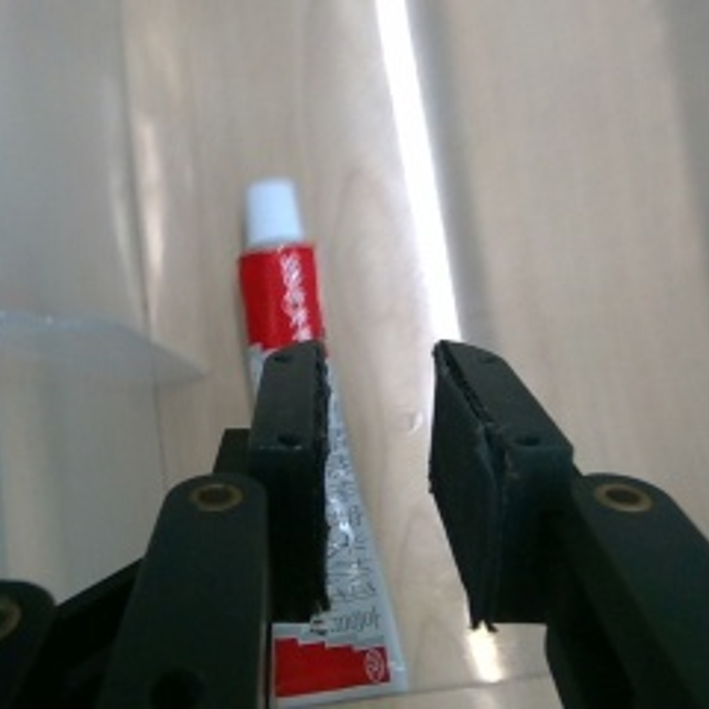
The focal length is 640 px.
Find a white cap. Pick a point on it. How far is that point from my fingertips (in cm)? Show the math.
Where the fingertips would meet: at (374, 391), depth ~ 11.2 cm
White cap: at (276, 228), depth ~ 18.3 cm
Forward = object depth - fingertip depth = 18.3 - 11.2 = 7.1 cm
Right of the fingertips ~ -2.2 cm
Down from the fingertips ~ -4.2 cm
Straight-line distance = sqrt(forward**2 + right**2 + down**2) = sqrt(7.1**2 + (-2.2)**2 + (-4.2)**2) = 8.5 cm
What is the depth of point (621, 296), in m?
0.18
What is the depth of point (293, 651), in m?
0.17
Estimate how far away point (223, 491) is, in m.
0.07
